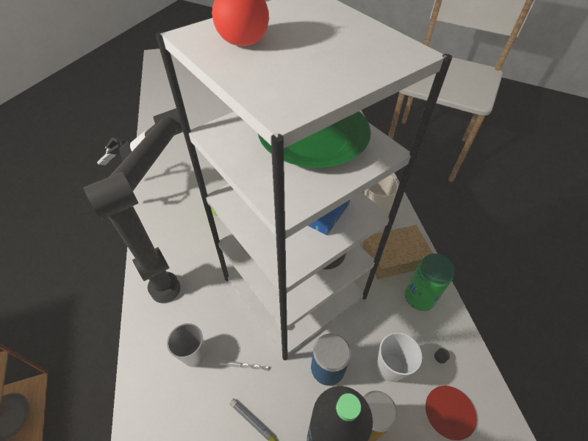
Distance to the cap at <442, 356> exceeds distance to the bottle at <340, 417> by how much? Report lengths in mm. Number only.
327
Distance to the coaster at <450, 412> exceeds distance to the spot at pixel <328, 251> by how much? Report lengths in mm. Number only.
133
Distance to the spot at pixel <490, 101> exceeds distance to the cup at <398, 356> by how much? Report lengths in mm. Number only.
905
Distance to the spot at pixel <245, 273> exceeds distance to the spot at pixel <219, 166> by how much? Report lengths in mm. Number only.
235
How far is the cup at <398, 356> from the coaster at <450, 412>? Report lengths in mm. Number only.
141
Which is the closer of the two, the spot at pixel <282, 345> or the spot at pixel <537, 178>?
spot at pixel <282, 345>
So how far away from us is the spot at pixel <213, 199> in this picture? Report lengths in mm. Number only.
687
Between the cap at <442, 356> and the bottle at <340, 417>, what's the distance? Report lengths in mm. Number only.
421
